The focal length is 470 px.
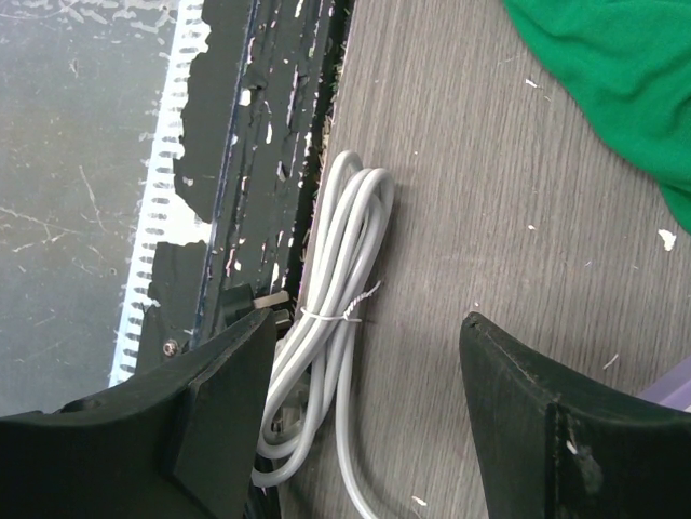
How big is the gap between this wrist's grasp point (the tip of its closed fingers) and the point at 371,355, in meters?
0.123

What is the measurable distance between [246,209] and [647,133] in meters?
0.229

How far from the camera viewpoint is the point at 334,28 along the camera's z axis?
0.984ft

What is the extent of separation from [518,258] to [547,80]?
97 mm

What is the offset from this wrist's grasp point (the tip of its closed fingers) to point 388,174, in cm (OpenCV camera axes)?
(1.6, -6.4, 9.4)

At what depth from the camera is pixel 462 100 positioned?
0.856 feet

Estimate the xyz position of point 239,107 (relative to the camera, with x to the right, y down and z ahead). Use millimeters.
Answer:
(-71, -102, 320)

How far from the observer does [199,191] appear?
322 mm

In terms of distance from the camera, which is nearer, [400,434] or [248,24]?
[400,434]

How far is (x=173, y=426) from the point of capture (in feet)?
0.257

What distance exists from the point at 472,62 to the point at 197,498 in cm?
25.3

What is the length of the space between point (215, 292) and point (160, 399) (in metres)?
0.239

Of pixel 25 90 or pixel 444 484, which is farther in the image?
pixel 25 90

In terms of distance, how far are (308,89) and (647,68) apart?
190mm

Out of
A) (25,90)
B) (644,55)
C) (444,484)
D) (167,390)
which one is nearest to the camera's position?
(167,390)

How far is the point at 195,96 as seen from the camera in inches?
13.11

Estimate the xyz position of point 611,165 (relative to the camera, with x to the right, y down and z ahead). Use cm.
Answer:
(13.4, -4.7, 22.7)

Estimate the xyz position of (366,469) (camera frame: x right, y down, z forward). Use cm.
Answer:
(1.2, 11.9, 26.2)

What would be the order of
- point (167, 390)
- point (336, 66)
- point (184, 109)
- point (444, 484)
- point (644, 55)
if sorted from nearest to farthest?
point (167, 390)
point (644, 55)
point (444, 484)
point (336, 66)
point (184, 109)

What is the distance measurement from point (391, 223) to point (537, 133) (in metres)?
0.092

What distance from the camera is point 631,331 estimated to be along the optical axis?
216 millimetres

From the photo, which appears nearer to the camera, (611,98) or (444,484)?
(611,98)

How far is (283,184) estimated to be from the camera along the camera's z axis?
30.1cm

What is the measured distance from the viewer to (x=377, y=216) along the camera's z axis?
0.243 meters

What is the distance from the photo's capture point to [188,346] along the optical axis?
314 millimetres

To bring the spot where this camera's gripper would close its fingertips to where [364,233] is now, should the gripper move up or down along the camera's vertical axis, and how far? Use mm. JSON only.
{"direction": "up", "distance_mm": 34}

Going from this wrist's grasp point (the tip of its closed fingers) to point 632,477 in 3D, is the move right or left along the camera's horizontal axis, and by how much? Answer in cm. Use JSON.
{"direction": "right", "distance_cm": 2.7}
